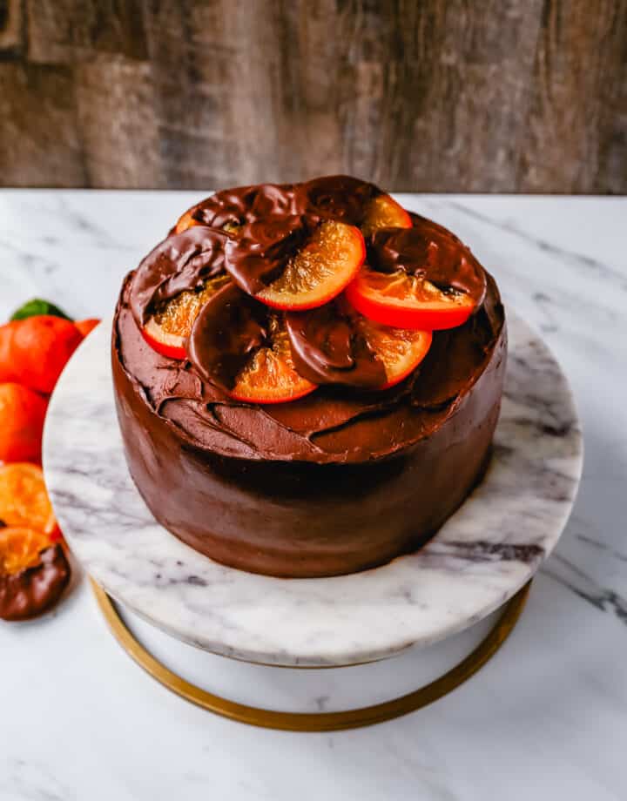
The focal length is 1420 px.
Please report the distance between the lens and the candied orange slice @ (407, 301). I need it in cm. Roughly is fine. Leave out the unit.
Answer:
72
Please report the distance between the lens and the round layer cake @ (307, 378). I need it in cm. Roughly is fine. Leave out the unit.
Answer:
70
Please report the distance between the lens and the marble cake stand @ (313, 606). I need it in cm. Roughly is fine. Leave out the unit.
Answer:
73
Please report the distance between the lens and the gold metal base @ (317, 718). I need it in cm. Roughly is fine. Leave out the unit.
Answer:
77
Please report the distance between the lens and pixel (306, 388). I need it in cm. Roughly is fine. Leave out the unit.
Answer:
70
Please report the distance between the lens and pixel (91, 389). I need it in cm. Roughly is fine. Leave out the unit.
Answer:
83
